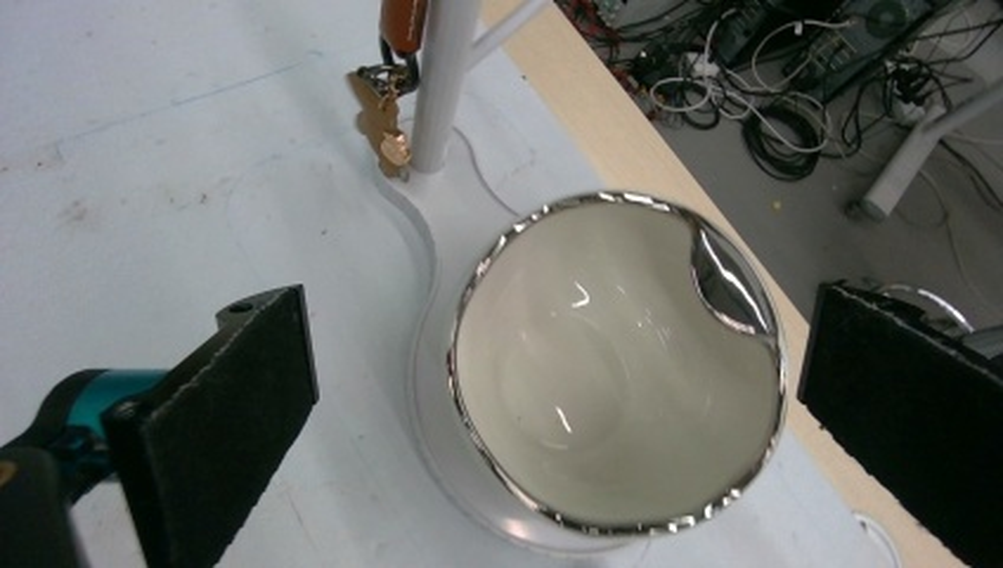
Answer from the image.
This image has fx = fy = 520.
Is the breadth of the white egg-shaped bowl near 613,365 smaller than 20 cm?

Yep

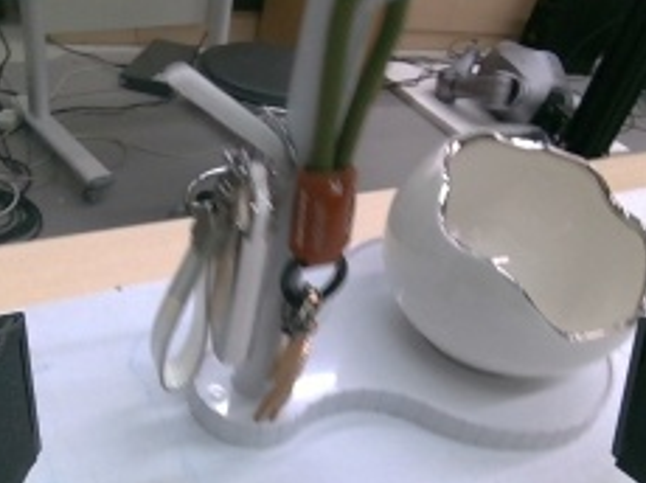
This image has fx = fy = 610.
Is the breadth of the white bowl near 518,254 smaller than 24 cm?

Yep

